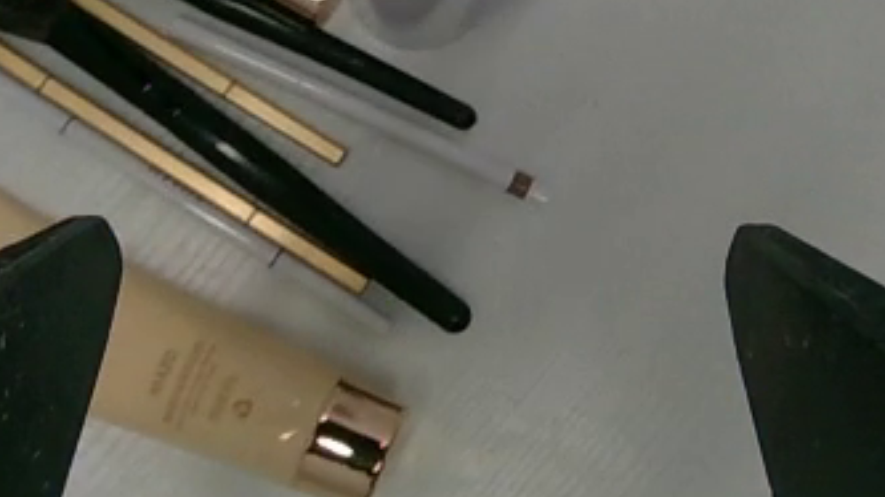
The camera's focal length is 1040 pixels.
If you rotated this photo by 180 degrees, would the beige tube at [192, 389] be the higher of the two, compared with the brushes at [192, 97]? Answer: yes
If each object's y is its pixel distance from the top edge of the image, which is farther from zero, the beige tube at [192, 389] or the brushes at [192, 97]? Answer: the beige tube
